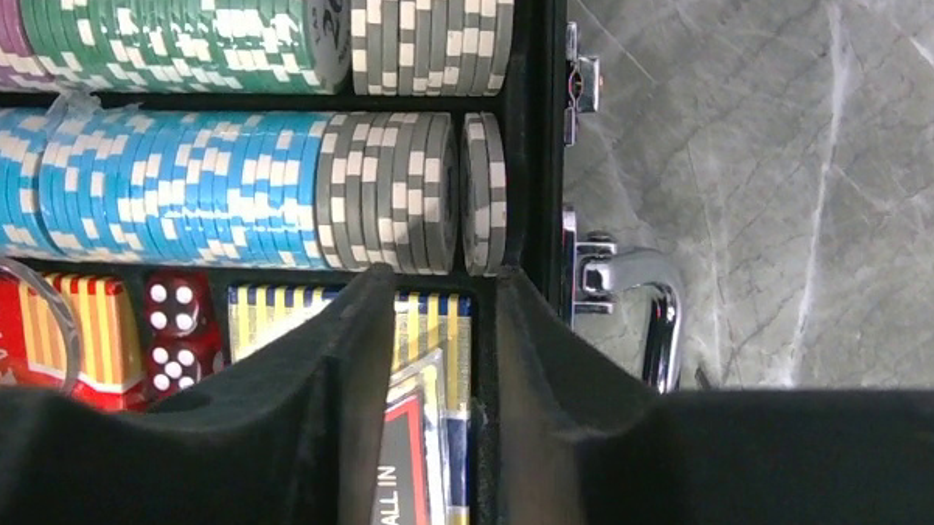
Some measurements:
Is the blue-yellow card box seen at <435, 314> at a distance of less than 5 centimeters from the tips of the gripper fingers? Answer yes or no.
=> Yes.
